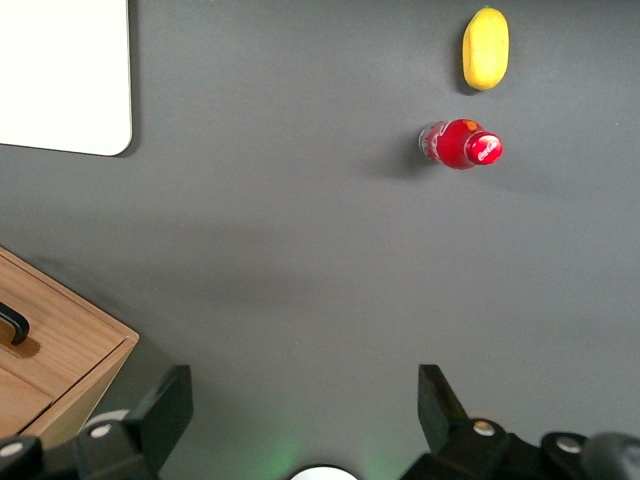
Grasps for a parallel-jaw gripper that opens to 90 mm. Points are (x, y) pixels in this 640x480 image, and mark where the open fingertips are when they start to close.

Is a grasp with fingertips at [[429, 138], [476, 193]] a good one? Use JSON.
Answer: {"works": false, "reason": "slips"}

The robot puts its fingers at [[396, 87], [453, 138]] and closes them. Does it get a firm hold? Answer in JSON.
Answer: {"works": false, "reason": "misses"}

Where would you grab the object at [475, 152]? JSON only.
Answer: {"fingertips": [[463, 176], [476, 118]]}

